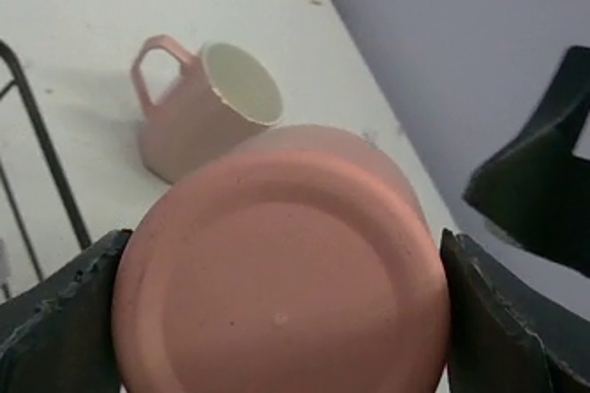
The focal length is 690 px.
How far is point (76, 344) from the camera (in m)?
0.113
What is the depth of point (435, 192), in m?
0.931
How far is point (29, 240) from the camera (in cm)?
45.7
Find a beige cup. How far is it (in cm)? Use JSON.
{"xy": [224, 101], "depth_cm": 50.9}
